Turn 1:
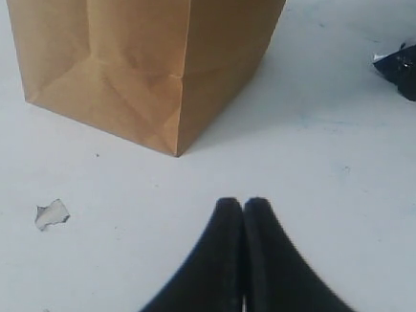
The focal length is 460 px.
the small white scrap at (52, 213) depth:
27.7 centimeters.
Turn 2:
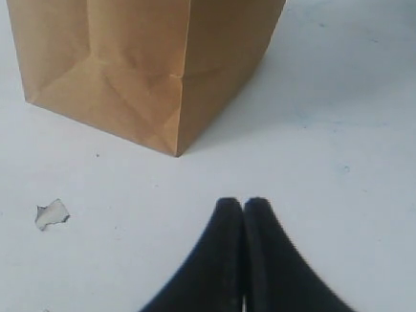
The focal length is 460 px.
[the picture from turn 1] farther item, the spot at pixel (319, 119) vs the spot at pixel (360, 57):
The spot at pixel (360, 57).
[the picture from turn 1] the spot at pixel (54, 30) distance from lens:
27.5 centimeters.
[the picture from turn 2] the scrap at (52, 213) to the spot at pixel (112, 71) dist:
8.3 centimeters.
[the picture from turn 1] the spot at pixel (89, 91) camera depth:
30.0 centimeters.
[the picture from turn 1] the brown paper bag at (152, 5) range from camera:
23.6 centimeters.
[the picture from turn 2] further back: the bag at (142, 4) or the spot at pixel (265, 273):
The bag at (142, 4).
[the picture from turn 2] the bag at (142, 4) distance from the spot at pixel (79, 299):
14.2 centimeters.
